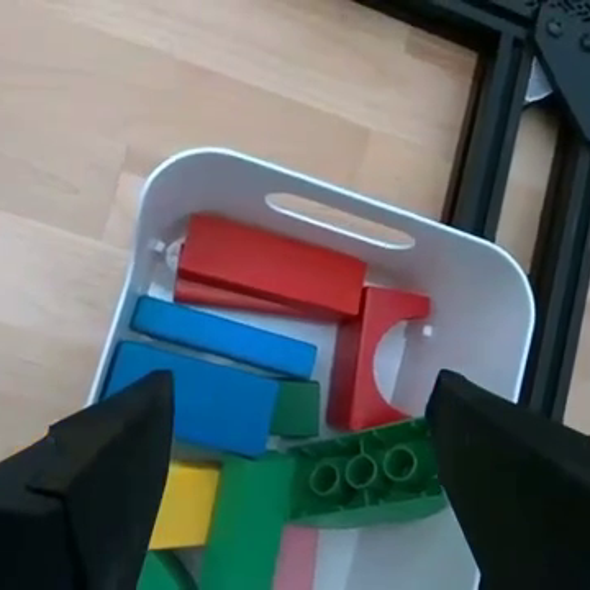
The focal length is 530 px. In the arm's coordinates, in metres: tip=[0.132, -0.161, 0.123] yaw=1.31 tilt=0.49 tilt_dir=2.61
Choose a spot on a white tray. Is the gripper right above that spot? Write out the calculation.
White tray: pixel (223, 164)
Going straight down, the gripper lands at: (252, 374)
Error right in the picture: about -0.013 m
Error up in the picture: about 0.069 m
Picture right, in the arm's axes = (cos(yaw), sin(yaw)) = (cos(1.31), sin(1.31)) = (0.258, 0.966)
Picture up, in the arm's axes = (-sin(yaw), cos(yaw)) = (-0.966, 0.258)
Move = error right * picture right + error up * picture up = -0.013 * (0.258, 0.966) + 0.069 * (-0.966, 0.258) = (-0.070, 0.005) m
Target = tip + move = (0.132, -0.161) + (-0.070, 0.005) = (0.062, -0.156) m
Distance to move = sqrt((-0.070)^2 + 0.005^2) = 0.070 m
Lined up (within 0.02 m)? 0.070 >= 0.02, so no
